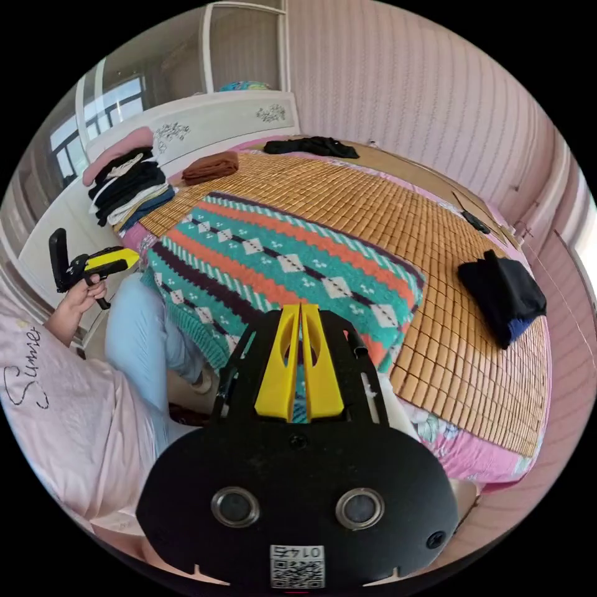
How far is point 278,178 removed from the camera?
0.645 m

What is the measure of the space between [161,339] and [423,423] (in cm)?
66.2

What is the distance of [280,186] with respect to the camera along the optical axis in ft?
1.944

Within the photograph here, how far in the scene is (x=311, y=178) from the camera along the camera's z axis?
2.137 feet

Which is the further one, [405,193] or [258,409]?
[405,193]

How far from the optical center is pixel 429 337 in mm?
287

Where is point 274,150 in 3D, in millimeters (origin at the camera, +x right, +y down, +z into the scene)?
(-169, -1067, 919)

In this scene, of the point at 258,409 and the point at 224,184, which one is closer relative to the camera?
the point at 258,409

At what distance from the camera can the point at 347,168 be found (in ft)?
2.512

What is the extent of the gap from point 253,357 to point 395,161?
5.575 feet

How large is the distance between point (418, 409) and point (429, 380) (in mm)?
56

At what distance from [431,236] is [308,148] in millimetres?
1022

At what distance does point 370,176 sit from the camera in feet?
2.319

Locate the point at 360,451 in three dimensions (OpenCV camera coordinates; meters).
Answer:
(0.019, 0.044, 0.040)

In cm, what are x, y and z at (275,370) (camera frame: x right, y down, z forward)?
(-1.0, 2.9, 7.2)

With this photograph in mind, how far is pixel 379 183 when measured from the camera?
0.667 metres

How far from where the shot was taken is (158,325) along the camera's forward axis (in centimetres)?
41.4

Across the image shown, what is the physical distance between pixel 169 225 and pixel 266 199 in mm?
359

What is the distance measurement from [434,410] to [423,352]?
112 millimetres

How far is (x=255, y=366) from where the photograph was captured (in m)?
0.074

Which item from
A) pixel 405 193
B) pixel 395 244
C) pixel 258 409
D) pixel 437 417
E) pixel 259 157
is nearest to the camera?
pixel 258 409

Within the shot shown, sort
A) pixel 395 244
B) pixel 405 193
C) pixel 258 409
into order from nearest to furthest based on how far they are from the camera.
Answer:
pixel 258 409, pixel 395 244, pixel 405 193
